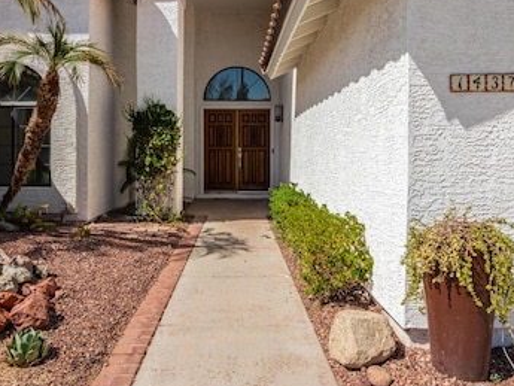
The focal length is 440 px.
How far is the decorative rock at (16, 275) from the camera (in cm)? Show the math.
Edges: (2, 271), (33, 278)
True size ≈ 36.0 cm
Size in the image = √((33 − 2)² + (278 − 271)²) = 32 px
Depth = focal length × true size ÷ size in the image = 440 × 36.0 ÷ 32 = 495.0 cm
